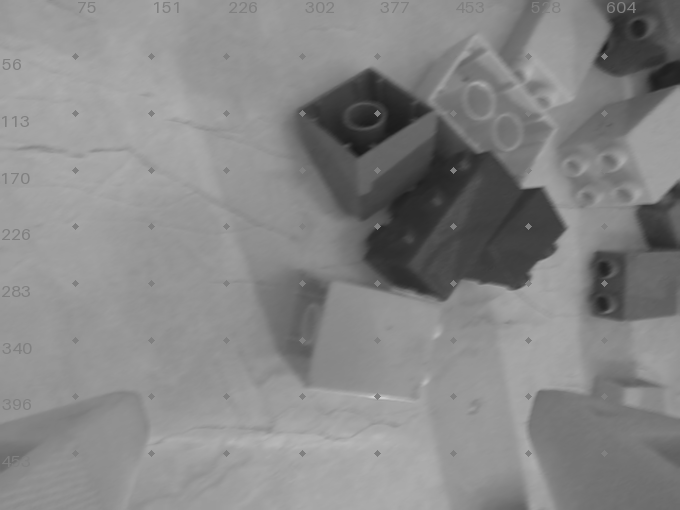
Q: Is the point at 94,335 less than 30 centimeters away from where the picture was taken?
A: yes
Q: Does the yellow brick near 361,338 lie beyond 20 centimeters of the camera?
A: no
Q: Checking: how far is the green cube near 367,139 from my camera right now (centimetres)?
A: I'd say 13 centimeters.
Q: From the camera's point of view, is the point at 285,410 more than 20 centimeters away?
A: no
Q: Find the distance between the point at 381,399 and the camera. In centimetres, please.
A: Looks like 16 centimeters.
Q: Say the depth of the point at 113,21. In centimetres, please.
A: It's roughly 12 centimeters from the lens.
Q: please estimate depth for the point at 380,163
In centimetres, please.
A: 12 centimeters.
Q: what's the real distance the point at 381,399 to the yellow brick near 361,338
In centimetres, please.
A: Around 5 centimeters, point to point.
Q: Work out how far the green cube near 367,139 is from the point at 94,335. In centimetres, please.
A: Estimated: 10 centimeters.
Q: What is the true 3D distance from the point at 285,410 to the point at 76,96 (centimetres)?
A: Just about 12 centimeters.
